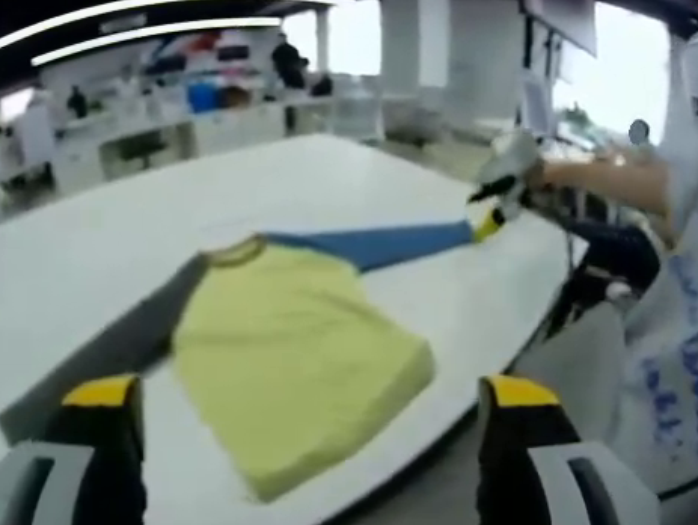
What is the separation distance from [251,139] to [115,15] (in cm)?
472.5

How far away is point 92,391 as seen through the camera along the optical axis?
76 millimetres

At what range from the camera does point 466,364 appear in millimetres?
393

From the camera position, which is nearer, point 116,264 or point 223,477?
point 223,477

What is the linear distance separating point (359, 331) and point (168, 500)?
1.051 feet

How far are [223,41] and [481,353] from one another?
21.851 feet

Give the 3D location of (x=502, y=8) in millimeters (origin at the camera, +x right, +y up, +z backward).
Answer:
(2475, 3673, -3241)

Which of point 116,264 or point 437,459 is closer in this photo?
point 437,459

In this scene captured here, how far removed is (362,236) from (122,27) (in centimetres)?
643.4

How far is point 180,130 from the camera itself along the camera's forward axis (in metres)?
2.466

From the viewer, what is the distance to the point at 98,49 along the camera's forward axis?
356.9cm

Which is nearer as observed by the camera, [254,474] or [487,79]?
[254,474]

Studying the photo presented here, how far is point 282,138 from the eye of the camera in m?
2.592

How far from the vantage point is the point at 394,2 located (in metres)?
3.453

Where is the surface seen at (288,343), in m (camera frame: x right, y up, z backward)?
(-0.077, -0.106, -0.407)

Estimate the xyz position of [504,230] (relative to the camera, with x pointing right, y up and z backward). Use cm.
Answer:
(37.3, 7.2, -70.1)

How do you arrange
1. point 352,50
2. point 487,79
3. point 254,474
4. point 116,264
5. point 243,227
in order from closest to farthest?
point 254,474
point 116,264
point 243,227
point 487,79
point 352,50

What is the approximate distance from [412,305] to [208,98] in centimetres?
249.4

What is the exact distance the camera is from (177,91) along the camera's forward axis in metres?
1.972

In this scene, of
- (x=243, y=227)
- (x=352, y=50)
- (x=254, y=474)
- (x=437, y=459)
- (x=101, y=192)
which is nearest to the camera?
(x=254, y=474)

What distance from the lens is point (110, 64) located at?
3.884m

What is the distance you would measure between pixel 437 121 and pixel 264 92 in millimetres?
2036

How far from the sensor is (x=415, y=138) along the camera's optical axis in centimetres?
362.4
